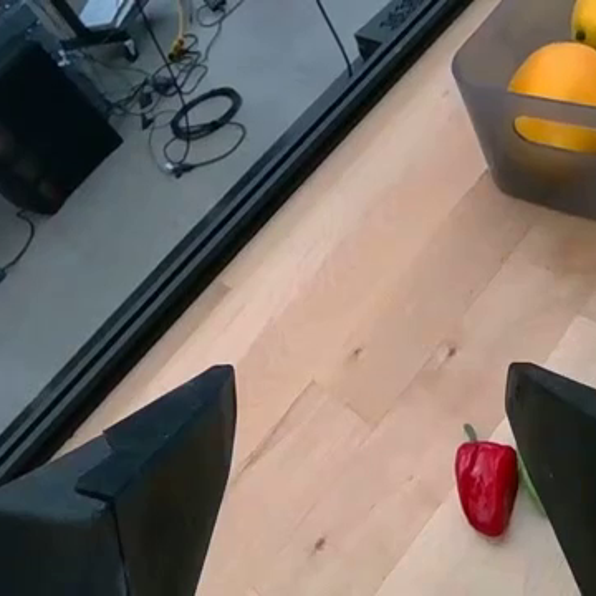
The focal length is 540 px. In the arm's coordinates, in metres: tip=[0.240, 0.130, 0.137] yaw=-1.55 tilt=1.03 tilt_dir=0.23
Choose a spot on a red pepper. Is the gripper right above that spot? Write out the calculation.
Red pepper: at (485, 485)
Going straight down, the gripper lands at: (466, 552)
Gap right in the picture ≈ 0.014 m
Gap up in the picture ≈ 0.018 m
Picture right, in the arm's axes = (cos(yaw), sin(yaw)) = (cos(-1.55), sin(-1.55)) = (0.021, -1.000)
Picture up, in the arm's axes = (-sin(yaw), cos(yaw)) = (1.000, 0.021)
Move = gap right × picture right + gap up × picture up = 0.014 × (0.021, -1.000) + 0.018 × (1.000, 0.021) = (0.018, -0.014) m
Goal = tip + move = (0.240, 0.130) + (0.018, -0.014) = (0.258, 0.116) m
Distance to move = √(0.018² + (-0.014)²) = 0.023 m
Lined up (within 0.02 m)? 0.023 ≥ 0.02, so no
